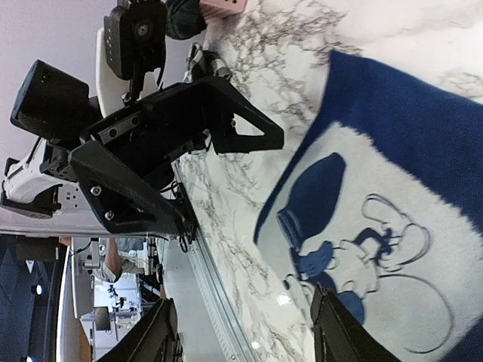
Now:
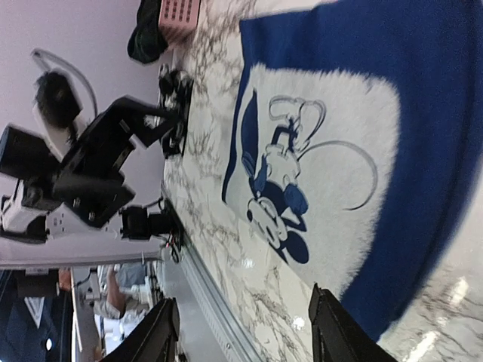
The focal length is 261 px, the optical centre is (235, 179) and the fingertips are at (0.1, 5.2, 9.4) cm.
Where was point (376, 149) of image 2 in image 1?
[462, 312]
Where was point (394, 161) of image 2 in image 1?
[469, 329]
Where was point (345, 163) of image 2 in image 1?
[428, 307]
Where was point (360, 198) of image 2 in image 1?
[425, 346]
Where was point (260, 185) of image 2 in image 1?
[311, 269]
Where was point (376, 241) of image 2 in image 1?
out of view
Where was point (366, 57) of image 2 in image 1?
out of view
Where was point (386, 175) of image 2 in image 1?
[458, 338]
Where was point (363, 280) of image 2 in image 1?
out of view
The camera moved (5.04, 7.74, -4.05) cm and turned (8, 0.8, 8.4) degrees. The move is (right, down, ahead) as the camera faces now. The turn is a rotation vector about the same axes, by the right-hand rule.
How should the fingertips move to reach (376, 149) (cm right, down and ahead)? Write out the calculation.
In image 1: (462, 312)
Lens distortion: too large to triangulate
Depth by eye ≈ 11.7 cm
Right of the camera ≈ 7.1 cm
Down from the camera ≈ -1.5 cm
Offset = (right, down, depth) − fingertips = (7.1, -1.5, 11.7) − (0.1, 5.2, 9.4) = (7.0, -6.7, 2.3) cm
Between the fingers? no
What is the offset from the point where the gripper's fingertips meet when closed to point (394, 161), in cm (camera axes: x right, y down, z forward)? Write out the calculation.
In image 1: (469, 329)
Lens distortion: too large to triangulate
Depth by eye ≈ 10.9 cm
Right of the camera ≈ 7.6 cm
Down from the camera ≈ -0.9 cm
Offset = (right, down, depth) − fingertips = (7.6, -0.9, 10.9) − (0.1, 5.2, 9.4) = (7.5, -6.1, 1.5) cm
Between the fingers? no
